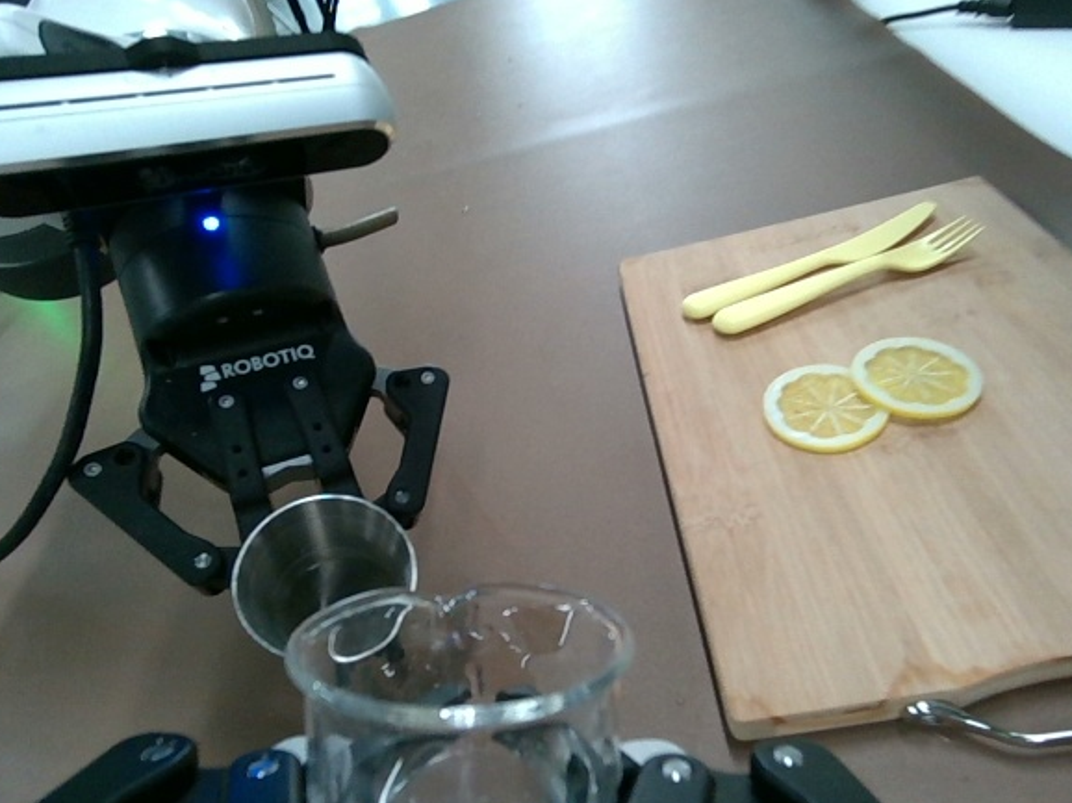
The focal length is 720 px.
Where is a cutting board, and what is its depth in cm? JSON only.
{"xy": [946, 560], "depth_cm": 27.7}
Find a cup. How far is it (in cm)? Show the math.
Position in the image: (464, 764)
Edge pixels: (306, 735), (616, 735)
Span in the image = 616 - 306 = 310 px
Physical span ≈ 4.6 cm
Distance = focal length · physical span / span in the image = 720 · 4.6 / 310 = 10.7 cm
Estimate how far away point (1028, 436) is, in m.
0.308
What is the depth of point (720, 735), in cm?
27.0
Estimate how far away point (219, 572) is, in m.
0.227
